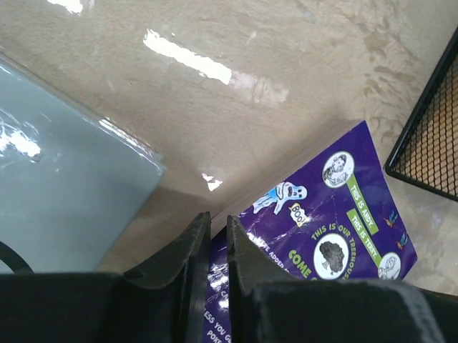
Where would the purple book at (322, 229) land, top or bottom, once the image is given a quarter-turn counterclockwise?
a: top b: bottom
a: top
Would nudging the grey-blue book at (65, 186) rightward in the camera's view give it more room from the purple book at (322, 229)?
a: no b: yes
a: no
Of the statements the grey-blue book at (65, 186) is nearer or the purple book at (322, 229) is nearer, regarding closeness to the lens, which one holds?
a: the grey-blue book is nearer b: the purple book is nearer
a: the grey-blue book is nearer
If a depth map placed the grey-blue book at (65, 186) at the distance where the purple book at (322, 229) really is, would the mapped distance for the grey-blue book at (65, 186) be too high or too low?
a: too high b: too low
a: too high
